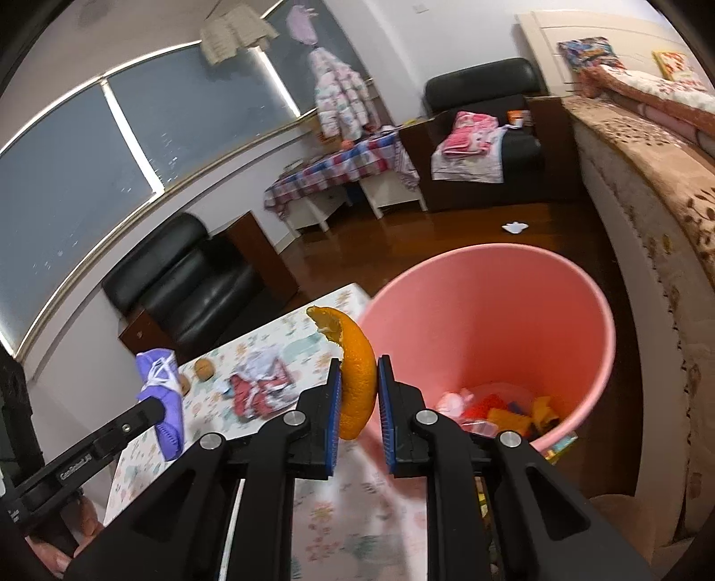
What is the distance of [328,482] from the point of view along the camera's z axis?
181mm

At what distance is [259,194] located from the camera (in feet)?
6.88

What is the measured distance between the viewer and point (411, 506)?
15.4 cm

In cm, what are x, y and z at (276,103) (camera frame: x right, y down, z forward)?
(-79.3, -185.0, 210.5)

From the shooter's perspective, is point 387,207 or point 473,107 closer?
point 473,107

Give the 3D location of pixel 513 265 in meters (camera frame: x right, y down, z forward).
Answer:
(0.158, -0.030, 0.250)

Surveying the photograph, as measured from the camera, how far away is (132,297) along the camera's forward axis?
120.6cm

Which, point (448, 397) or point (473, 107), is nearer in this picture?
point (448, 397)

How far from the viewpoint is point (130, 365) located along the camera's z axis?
133.3cm

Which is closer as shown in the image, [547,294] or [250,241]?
[547,294]

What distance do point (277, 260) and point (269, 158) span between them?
130.4 centimetres

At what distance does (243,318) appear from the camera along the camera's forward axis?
126.4 centimetres

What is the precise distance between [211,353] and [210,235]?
1.34 m

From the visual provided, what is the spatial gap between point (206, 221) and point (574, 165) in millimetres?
2303

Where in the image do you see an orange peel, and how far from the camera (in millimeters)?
[355, 380], 109 millimeters

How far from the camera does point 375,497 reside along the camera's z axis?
15.5 cm

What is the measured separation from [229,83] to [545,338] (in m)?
2.73

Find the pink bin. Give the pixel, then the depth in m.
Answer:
(491, 322), 0.305 m

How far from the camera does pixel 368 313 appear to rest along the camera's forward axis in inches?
10.54
